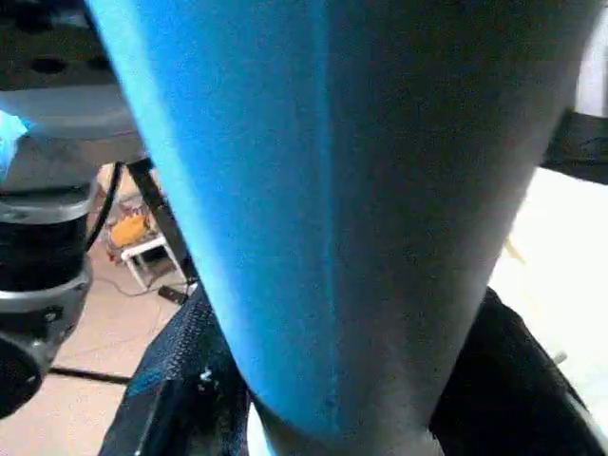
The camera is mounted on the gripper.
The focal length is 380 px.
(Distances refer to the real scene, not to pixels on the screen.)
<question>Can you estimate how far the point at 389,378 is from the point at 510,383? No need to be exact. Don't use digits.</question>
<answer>twenty-two millimetres</answer>
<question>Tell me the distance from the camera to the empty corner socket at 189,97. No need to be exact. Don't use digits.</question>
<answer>not visible</answer>
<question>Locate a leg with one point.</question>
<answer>360,189</answer>
